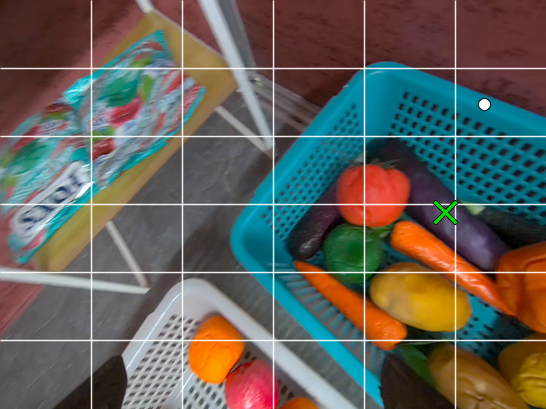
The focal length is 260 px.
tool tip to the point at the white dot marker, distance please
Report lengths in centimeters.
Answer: 30.2 cm
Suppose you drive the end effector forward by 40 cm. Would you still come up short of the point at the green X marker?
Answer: No
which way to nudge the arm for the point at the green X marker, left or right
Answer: Right
